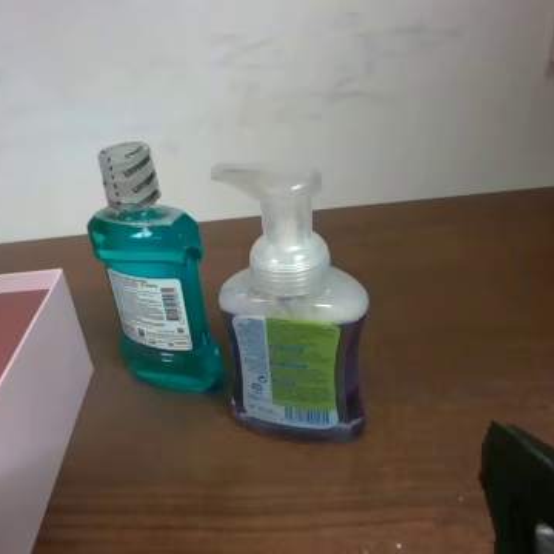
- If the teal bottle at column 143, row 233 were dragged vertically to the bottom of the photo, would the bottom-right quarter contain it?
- no
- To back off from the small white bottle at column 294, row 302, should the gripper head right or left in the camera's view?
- left
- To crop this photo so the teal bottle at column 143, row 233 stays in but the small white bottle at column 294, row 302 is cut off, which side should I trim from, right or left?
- right
